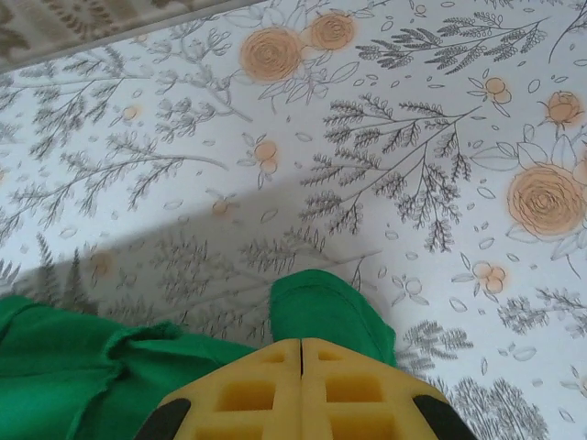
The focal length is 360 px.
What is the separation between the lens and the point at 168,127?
222mm

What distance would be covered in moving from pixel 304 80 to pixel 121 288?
16.4cm

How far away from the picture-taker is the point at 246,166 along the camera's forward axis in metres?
0.212

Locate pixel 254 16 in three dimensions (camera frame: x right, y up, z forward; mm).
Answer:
(-27, 133, 233)

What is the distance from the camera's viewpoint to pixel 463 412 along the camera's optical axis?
17.5 cm

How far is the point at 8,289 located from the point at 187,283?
111 millimetres

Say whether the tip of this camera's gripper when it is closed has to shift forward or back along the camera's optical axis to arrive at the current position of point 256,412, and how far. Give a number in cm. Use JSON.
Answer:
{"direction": "back", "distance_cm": 3.4}

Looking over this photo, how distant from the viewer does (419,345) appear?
18.3 cm

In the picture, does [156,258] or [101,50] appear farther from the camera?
[101,50]

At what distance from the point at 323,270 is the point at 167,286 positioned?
3.54 inches

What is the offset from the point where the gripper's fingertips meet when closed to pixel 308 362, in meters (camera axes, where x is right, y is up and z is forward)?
(0.001, 0.005, -0.017)

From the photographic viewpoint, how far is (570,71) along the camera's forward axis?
0.669 ft

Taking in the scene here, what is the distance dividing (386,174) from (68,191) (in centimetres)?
19.4

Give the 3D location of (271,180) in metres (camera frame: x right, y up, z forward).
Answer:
(-0.015, 0.023, 0.209)

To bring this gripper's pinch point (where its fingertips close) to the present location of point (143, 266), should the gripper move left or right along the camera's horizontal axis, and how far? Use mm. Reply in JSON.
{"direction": "left", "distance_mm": 89}

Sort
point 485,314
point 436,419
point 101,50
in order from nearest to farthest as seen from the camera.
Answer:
1. point 436,419
2. point 485,314
3. point 101,50

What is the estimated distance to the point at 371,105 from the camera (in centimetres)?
21.2

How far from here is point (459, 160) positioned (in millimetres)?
200

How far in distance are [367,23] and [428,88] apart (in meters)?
0.058

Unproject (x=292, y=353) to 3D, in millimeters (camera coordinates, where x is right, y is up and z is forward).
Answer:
(-1, -30, 81)

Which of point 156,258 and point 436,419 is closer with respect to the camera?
point 436,419

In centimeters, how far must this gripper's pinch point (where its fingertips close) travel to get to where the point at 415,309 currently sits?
11.2

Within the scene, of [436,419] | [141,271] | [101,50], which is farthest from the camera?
[101,50]

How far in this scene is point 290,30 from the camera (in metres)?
0.227

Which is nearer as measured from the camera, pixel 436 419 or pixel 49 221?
pixel 436 419

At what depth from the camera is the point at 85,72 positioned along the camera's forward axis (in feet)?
0.776

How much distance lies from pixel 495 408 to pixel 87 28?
0.346m
